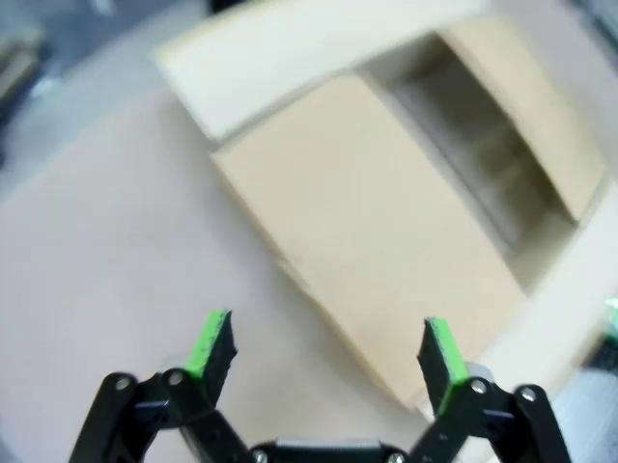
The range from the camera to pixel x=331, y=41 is 277 mm.
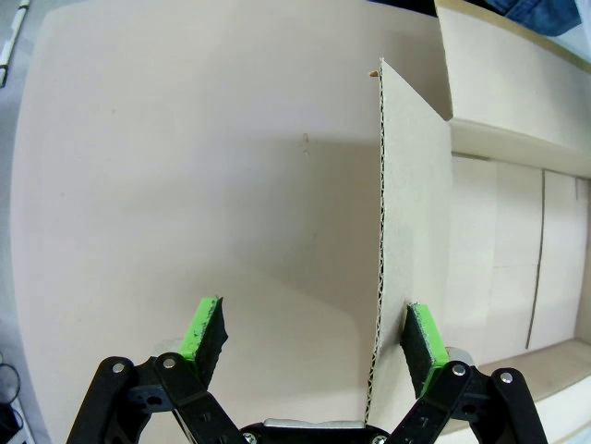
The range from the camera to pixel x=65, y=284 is 284 mm.
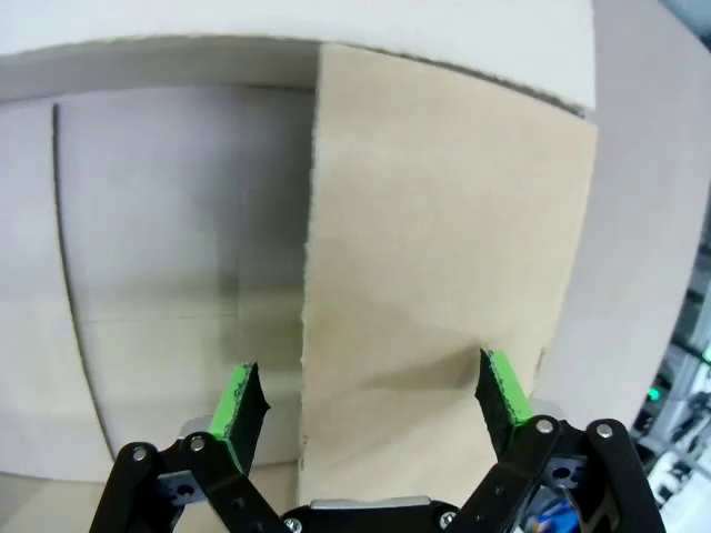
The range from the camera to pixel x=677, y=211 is 362 mm.
